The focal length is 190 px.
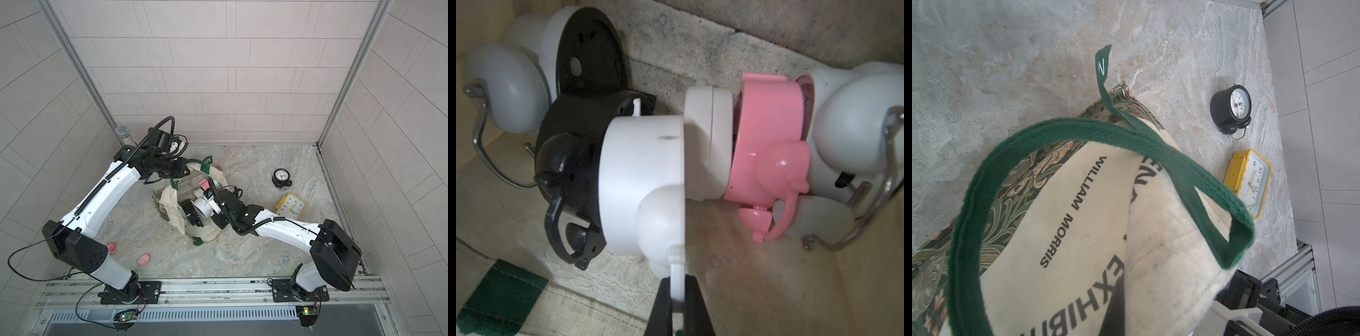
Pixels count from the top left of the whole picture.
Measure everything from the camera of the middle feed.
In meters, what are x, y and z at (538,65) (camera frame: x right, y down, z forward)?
(-0.095, -0.064, 0.130)

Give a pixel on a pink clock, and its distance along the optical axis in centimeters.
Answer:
(765, 146), 12.1 centimeters

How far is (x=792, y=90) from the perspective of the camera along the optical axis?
0.127m

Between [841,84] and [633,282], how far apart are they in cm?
20.0

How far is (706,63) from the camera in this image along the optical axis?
0.657 ft

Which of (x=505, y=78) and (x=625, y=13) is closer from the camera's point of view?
(x=505, y=78)

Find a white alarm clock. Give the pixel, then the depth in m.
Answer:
(641, 180), 0.081 m

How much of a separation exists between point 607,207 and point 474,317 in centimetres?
12.6

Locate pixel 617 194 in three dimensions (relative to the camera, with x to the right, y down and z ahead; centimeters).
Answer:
(-2.7, 1.1, 8.1)

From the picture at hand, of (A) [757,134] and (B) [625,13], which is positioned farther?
(B) [625,13]

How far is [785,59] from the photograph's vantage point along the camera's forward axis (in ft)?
0.600

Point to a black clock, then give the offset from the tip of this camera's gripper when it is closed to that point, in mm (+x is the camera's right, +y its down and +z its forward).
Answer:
[570, 162], offset (-51, -57, -7)

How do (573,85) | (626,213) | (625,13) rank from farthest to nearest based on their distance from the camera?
(625,13) > (573,85) > (626,213)

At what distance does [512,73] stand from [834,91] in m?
0.192

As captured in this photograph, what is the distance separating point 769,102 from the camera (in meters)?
0.125

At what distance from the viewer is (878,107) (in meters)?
0.090

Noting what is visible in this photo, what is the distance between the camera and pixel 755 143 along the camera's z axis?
0.405 ft

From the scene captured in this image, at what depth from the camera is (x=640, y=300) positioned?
154mm

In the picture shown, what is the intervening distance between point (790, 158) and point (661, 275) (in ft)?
0.309

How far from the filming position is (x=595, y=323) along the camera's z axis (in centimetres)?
14.6
